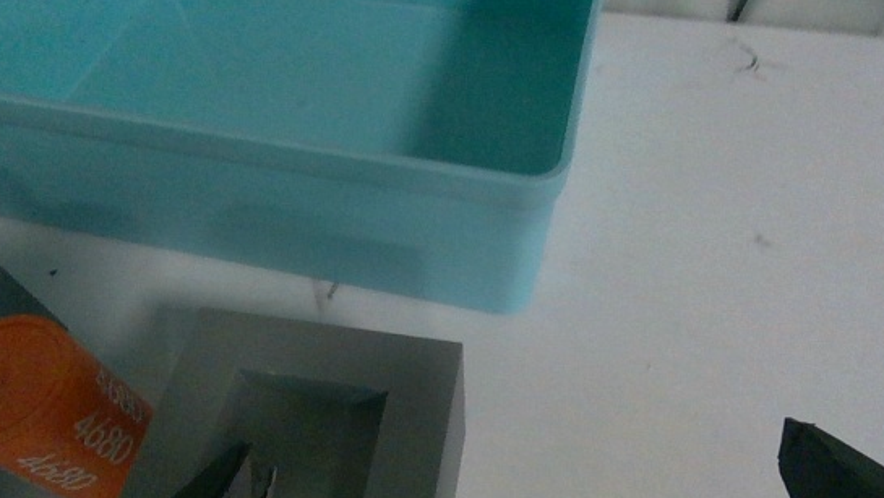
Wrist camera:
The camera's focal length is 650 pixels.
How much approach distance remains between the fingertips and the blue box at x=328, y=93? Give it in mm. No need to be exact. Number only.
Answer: 322
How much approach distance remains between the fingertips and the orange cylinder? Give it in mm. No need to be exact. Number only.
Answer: 81
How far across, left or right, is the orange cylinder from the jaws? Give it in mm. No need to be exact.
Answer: left: 140
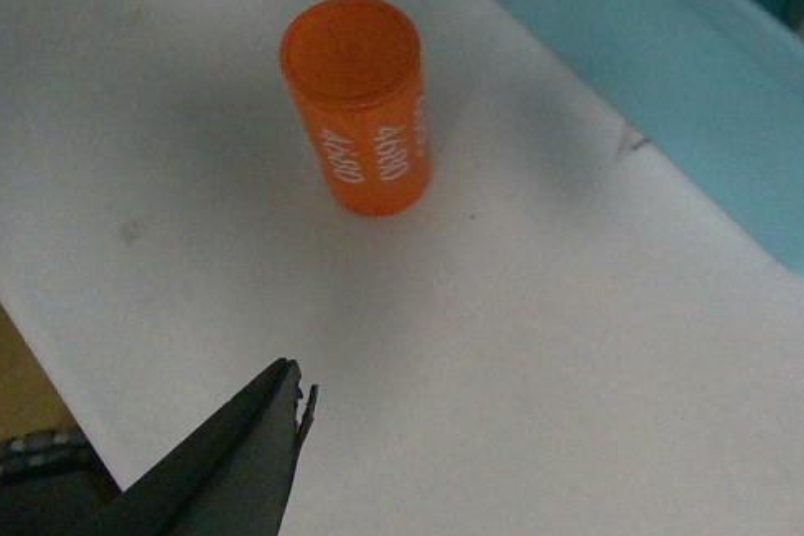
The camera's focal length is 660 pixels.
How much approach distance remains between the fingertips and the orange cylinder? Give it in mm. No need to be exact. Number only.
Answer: 128
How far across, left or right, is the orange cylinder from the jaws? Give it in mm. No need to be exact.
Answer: left: 51
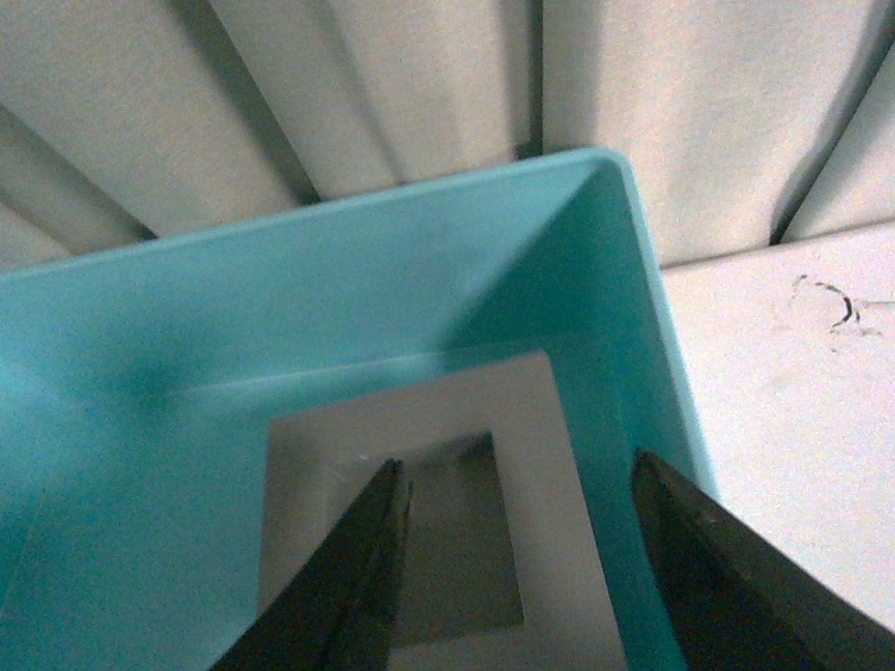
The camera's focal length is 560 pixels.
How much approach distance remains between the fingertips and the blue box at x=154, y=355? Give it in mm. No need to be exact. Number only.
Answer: 155
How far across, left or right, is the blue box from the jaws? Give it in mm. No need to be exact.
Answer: left: 152
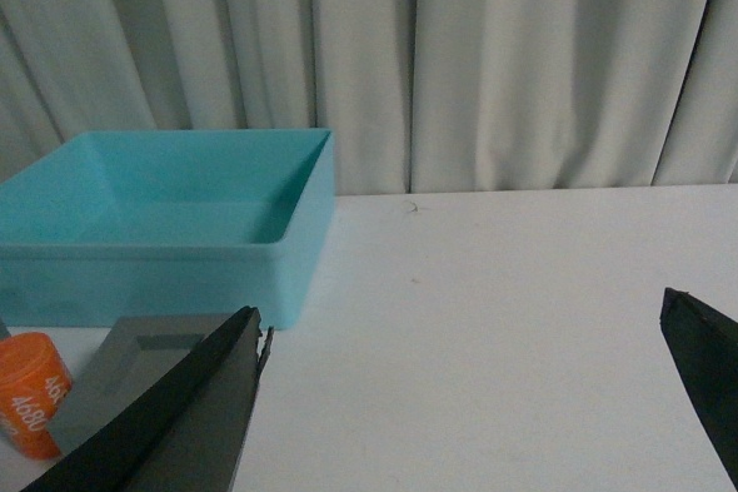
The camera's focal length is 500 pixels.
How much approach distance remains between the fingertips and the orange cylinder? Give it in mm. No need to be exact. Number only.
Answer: 144
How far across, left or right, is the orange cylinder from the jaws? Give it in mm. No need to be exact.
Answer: left: 248
